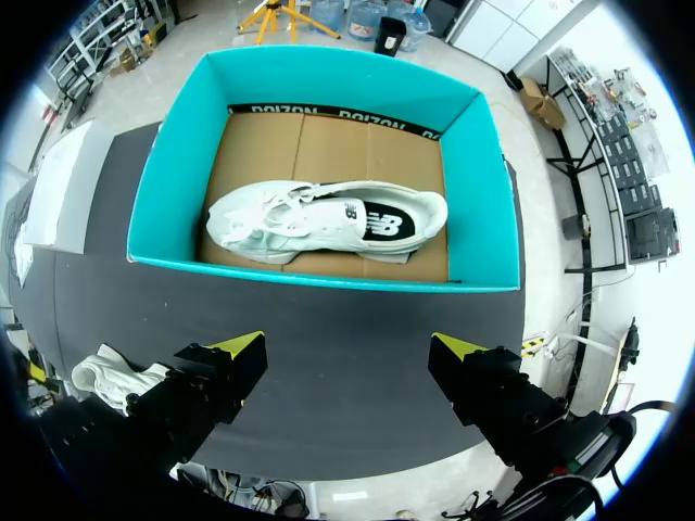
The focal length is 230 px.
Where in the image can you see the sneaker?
(115,375)

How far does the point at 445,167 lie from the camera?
0.357m

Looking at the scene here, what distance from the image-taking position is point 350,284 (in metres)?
0.172

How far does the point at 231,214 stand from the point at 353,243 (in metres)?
0.148

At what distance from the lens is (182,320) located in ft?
0.917

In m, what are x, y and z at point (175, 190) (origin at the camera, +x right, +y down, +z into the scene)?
(-0.209, -0.079, 0.211)

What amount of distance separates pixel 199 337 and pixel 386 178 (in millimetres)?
384

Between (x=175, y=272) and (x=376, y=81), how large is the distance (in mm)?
415

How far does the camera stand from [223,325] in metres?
0.292

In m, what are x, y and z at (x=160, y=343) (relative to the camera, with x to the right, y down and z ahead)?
(-0.315, 0.146, 0.265)

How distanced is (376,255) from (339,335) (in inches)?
4.99

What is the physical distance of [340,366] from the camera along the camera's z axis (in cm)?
31.3

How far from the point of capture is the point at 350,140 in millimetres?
346

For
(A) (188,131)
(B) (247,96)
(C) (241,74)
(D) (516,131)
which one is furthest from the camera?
(D) (516,131)

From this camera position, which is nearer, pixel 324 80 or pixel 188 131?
pixel 188 131

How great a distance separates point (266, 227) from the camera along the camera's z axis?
0.231m

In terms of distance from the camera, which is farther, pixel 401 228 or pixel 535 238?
pixel 535 238

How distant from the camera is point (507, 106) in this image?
1474mm
